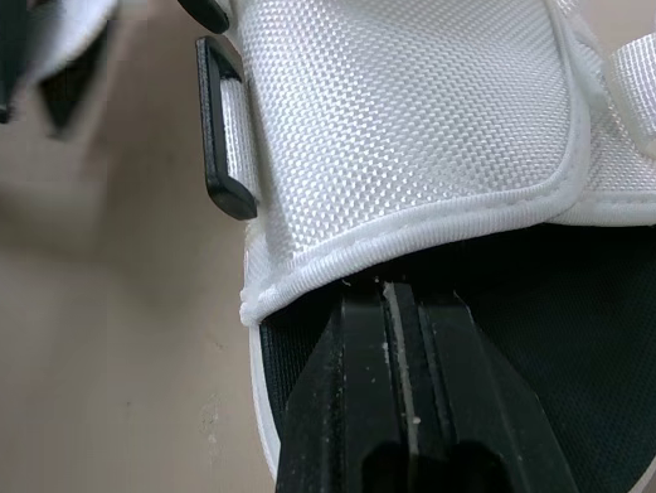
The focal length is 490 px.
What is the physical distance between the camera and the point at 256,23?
0.109m

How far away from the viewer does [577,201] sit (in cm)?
10.0

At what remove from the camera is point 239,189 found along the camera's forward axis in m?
0.093

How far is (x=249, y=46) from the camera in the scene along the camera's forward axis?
109mm

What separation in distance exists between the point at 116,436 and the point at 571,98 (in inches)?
5.57

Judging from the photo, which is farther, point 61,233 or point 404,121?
point 61,233

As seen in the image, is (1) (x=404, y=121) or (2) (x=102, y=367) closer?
(1) (x=404, y=121)

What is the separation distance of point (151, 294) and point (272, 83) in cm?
8.1

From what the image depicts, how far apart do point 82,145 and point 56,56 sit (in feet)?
0.199

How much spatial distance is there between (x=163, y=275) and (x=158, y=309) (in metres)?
0.012

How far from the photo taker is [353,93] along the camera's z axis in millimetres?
94

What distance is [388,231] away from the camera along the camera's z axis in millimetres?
82

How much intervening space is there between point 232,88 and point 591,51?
96 millimetres

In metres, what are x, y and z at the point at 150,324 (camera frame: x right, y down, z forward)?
(-0.052, 0.023, 0.146)

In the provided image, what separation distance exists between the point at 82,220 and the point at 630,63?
17.0 cm

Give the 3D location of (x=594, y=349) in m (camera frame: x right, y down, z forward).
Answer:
(0.056, 0.022, 0.099)

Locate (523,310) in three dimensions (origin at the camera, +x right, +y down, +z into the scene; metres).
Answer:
(0.041, 0.013, 0.102)

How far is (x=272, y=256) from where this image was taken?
0.314 feet

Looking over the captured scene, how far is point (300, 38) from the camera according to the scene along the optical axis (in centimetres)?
10.2

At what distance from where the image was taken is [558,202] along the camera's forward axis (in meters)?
0.093

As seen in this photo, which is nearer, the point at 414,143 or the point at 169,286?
the point at 414,143
